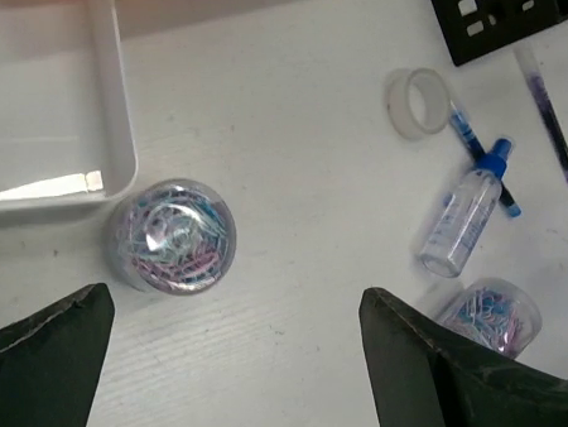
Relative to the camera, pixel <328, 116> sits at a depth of 36.0 centimetres.
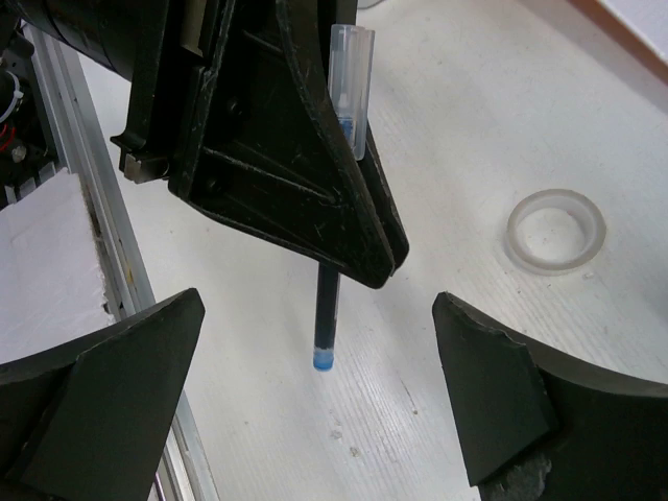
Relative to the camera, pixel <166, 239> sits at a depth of 35.1 centimetres.
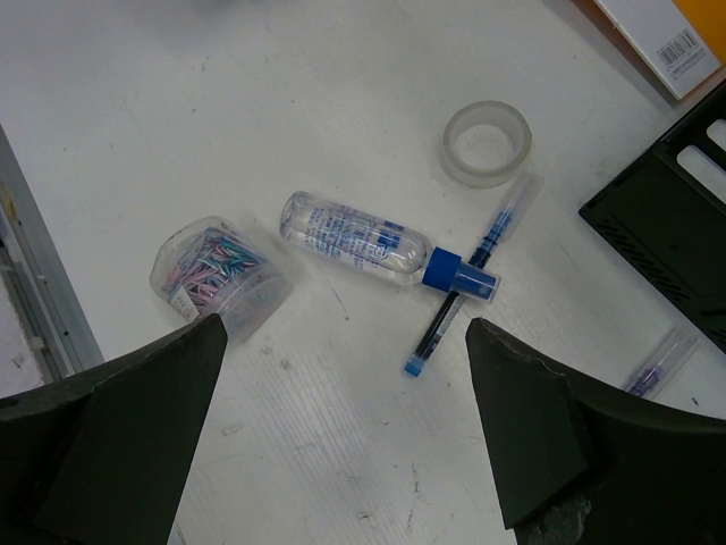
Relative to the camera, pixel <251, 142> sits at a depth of 30.3 centimetres.
